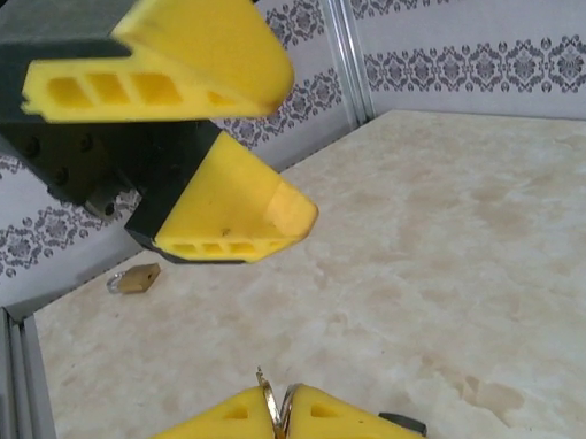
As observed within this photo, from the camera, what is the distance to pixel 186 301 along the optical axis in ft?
1.69

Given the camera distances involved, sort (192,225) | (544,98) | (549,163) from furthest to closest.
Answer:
(544,98) → (549,163) → (192,225)

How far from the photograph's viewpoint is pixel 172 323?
487 millimetres

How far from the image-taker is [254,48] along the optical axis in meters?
0.10

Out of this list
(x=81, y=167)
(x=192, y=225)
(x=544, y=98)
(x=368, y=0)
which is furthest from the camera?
(x=368, y=0)

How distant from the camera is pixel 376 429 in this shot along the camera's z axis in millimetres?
72

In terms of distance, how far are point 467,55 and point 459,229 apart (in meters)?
0.35

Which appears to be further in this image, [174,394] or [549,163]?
[549,163]

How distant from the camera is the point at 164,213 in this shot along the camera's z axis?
0.18m

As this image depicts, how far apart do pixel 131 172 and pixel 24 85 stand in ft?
0.27

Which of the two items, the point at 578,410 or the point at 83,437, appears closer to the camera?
the point at 578,410

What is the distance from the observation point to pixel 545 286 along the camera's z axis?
37.3cm

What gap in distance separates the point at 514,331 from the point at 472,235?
13.9 centimetres

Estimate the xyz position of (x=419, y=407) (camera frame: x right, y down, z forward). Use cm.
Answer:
(8.8, 13.1, 31.0)

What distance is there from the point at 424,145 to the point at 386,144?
0.07 meters

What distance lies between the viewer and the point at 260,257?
17.7 centimetres

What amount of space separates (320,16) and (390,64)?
0.16 meters

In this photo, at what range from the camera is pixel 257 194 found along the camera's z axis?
0.18 m

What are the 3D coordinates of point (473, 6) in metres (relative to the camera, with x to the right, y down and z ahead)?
(0.253, -0.298, 0.657)

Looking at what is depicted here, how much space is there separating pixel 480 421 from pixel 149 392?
0.912 feet

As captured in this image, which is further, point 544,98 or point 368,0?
point 368,0

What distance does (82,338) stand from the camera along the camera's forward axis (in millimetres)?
515

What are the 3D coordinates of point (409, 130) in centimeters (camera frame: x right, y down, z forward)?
(19.0, -14.5, 75.8)
